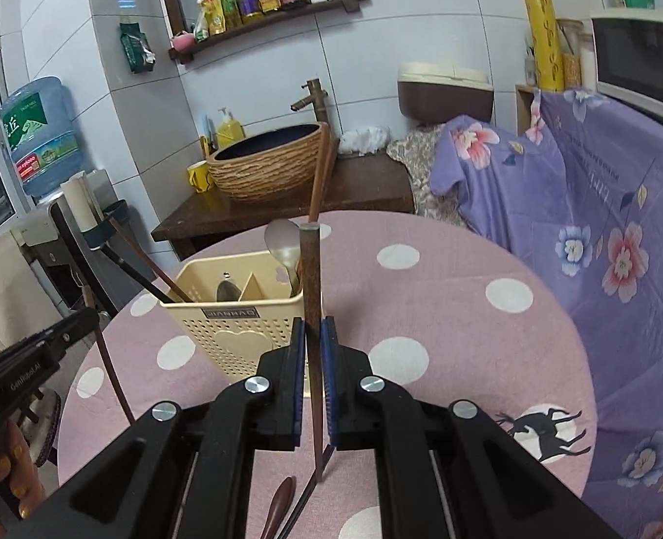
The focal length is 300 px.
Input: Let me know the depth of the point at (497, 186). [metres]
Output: 0.560 m
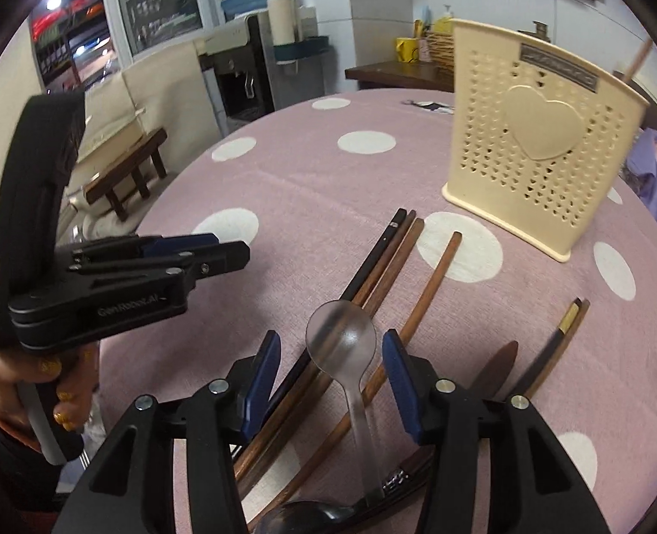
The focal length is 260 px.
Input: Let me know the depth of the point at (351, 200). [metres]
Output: 0.224 m
